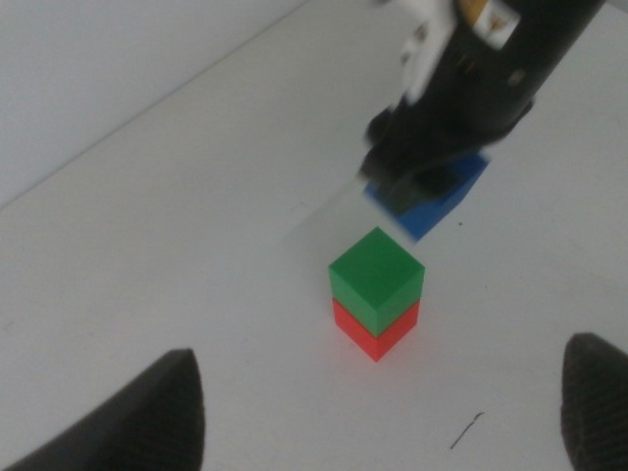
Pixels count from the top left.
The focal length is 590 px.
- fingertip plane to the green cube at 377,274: 27cm
